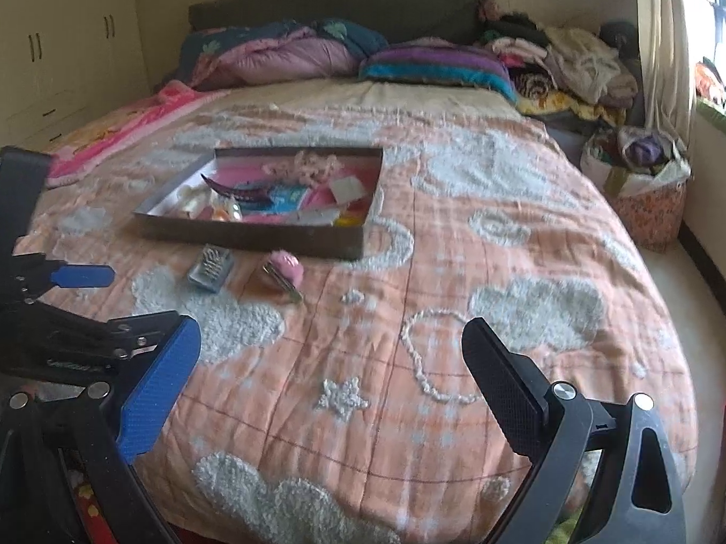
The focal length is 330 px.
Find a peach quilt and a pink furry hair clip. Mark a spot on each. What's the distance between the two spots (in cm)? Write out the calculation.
Peach quilt: pixel (332, 433), depth ≈ 18.9 cm
Pink furry hair clip: pixel (311, 170), depth ≈ 44.0 cm
Gap in the image plane ≈ 21.8 cm
Depth gap = 44.0 − 18.9 = 25.1 cm
Distance = √(gap in the image plane² + depth gap²) = √(21.8² + 25.1²) = 33.2 cm
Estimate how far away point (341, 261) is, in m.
0.33
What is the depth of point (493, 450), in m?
0.16
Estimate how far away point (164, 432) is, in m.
0.19
